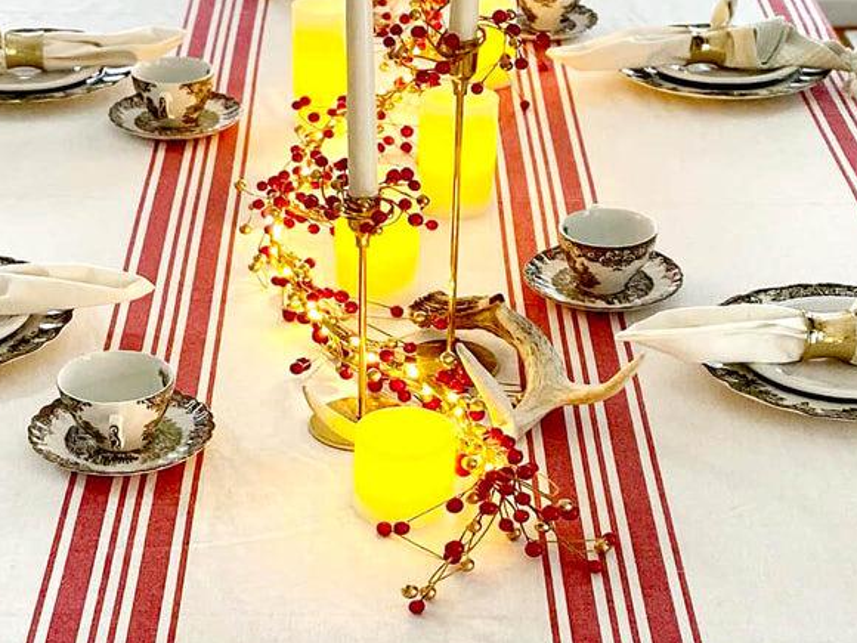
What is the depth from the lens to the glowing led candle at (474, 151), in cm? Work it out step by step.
Opposite edges: (450, 89), (441, 215)
True size parallel to the image plane ≈ 10.9 cm
Size in pixels = √((450 - 441)² + (215 - 89)²) = 126 px
Focal length ≈ 1640 px
Distance from the camera = focal length · true size / size in pixels = 1640 · 10.9 / 126 = 141.9 cm
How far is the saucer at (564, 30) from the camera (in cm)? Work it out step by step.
Opposite edges: (522, 26), (598, 15)
True size parallel to the image plane ≈ 8.4 cm
Size in pixels = √((598 - 522)² + (26 - 15)²) = 77 px
Distance from the camera = focal length · true size / size in pixels = 1640 · 8.4 / 77 = 178.9 cm
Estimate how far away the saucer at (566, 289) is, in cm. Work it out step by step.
Opposite edges: (522, 276), (683, 284)
True size parallel to the image plane ≈ 12.7 cm
Size in pixels = √((683 - 522)² + (284 - 276)²) = 161 px
Distance from the camera = focal length · true size / size in pixels = 1640 · 12.7 / 161 = 129.4 cm
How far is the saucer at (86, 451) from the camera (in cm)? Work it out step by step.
Opposite edges: (27, 438), (214, 428)
True size parallel to the image plane ≈ 12.6 cm
Size in pixels = √((214 - 27)² + (438 - 428)²) = 187 px
Distance from the camera = focal length · true size / size in pixels = 1640 · 12.6 / 187 = 110.5 cm
